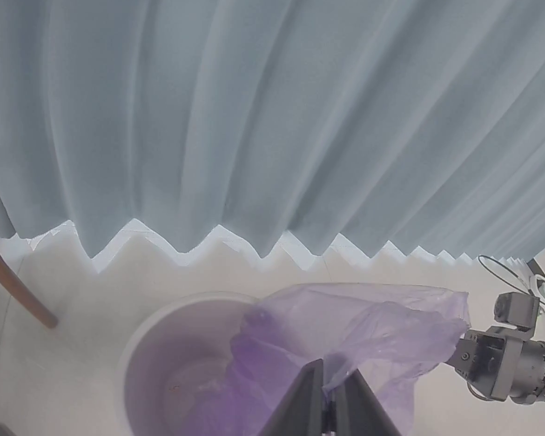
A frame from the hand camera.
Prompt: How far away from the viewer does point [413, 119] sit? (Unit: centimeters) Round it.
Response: approx. 38 cm

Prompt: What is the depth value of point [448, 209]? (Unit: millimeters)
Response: approx. 649 mm

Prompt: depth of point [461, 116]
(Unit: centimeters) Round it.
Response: approx. 43 cm

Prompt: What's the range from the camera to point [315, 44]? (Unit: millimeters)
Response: approx. 315 mm

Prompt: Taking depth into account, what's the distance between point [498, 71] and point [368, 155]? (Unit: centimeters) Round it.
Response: approx. 37 cm

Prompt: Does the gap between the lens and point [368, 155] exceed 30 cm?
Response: yep

